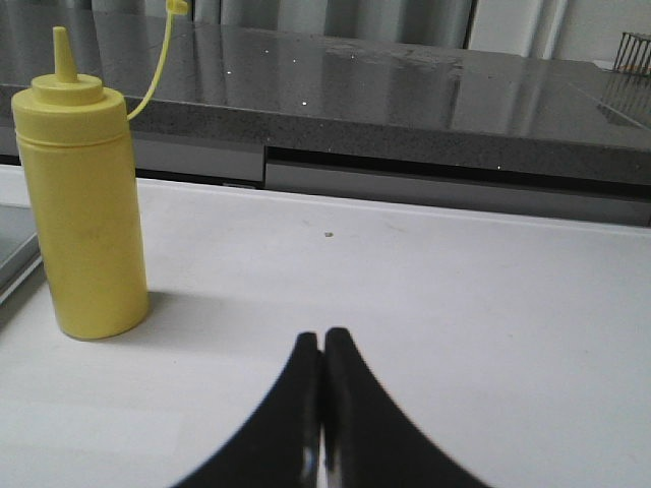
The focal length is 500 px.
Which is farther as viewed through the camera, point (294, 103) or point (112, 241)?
point (294, 103)

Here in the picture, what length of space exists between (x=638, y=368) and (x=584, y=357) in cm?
3.8

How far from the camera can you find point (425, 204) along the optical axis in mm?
602

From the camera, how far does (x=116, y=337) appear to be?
0.357 m

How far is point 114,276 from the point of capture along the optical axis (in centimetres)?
33.4

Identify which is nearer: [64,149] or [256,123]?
[64,149]

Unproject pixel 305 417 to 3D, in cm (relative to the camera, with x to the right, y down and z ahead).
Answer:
(-0.3, 2.9, 7.8)

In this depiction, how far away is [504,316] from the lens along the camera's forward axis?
0.419 m

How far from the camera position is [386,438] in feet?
0.235

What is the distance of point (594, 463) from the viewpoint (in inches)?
11.84

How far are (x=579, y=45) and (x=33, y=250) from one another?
3.554ft

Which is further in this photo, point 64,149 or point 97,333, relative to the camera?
point 97,333

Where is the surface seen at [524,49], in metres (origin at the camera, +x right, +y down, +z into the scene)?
(0.418, -0.379, 1.047)

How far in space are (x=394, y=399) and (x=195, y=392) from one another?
0.129 m

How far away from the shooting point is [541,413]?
1.087ft

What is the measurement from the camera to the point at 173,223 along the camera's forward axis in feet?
1.668

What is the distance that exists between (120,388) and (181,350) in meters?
0.047

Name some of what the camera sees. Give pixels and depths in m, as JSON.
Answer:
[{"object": "bottle", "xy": [86, 203], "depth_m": 0.299}]
